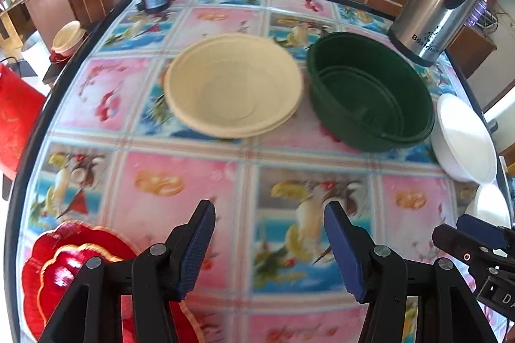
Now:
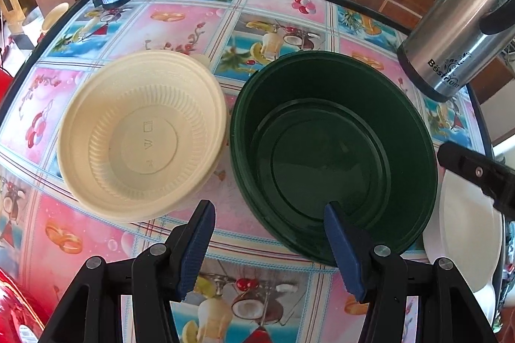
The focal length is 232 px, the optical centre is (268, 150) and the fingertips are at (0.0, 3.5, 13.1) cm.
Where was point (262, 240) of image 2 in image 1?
[331, 153]
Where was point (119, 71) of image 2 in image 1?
[206, 47]
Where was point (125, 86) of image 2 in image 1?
[215, 58]
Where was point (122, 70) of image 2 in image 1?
[208, 46]
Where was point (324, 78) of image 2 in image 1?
[347, 50]
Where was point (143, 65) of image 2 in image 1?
[224, 43]
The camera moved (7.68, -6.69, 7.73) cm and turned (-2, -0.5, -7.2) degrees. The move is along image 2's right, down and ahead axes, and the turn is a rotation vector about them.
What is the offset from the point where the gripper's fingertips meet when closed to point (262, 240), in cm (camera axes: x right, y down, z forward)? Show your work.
In image 1: (331, 153)
Lens distortion: small
With the camera's turn undone = (331, 153) rotated by (2, 0.5, 7.2) degrees = (333, 153)
Disparity in y = 153 - 240 = -87 px
Pixels from centre = 153 - 150 = 3 px
Depth = (focal length * move down - pixels from centre * move ahead) / disparity = (232 * (-6.69) - 3 * 7.73) / (-87) = (-1552.08 - 23.19) / (-87) = -1575.27 / (-87) = 18.1 cm
Right of the camera ≈ -0.5 cm
Down from the camera ≈ 7.4 cm
From the fingertips = (right, down, depth) - fingertips = (-0.5, 7.4, 18.1) - (0.0, 3.5, 13.1) = (-0.5, 3.9, 5.0) cm
Is that point where the fingertips would close? no
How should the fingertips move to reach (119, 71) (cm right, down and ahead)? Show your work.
In image 1: (206, 47)
Lens distortion: too large to triangulate
Depth ≈ 16.4 cm
Right of the camera ≈ -13.1 cm
Down from the camera ≈ -7.0 cm
From the fingertips = (right, down, depth) - fingertips = (-13.1, -7.0, 16.4) - (0.0, 3.5, 13.1) = (-13.1, -10.5, 3.3) cm
Is that point where the fingertips would close? no
